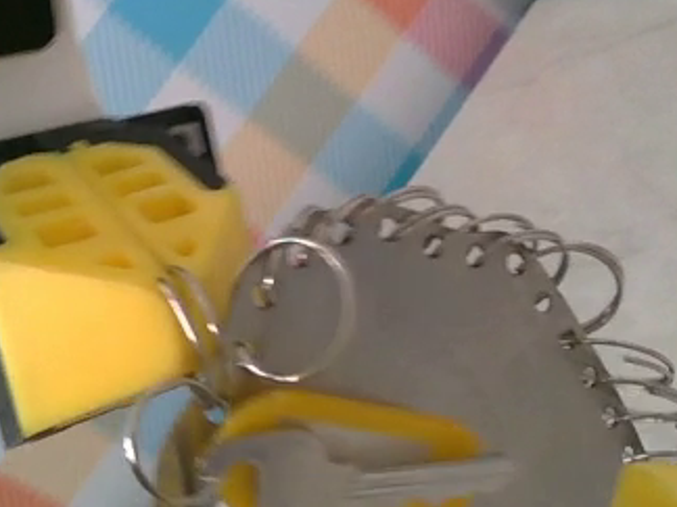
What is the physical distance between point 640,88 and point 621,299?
0.202 meters

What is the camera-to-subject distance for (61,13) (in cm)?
18.4

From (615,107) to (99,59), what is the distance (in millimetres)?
460

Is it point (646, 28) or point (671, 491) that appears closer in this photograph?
point (671, 491)

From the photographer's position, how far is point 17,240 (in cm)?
13.5

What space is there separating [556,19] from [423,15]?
0.147 m

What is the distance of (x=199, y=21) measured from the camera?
787 millimetres

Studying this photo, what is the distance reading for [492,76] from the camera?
0.838 metres

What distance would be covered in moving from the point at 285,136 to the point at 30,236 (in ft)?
2.366

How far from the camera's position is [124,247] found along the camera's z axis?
13.6 cm

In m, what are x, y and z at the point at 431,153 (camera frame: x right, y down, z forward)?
(0.093, -0.103, 0.843)

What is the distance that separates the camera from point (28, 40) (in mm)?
182

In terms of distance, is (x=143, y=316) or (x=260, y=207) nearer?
(x=143, y=316)

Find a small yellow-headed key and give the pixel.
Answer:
(327, 472)

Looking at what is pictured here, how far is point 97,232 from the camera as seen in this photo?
0.141 meters

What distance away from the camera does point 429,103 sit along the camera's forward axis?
90.8cm

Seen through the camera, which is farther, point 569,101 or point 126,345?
point 569,101

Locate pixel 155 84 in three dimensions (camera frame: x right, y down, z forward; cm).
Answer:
(-17.9, -16.6, 78.3)
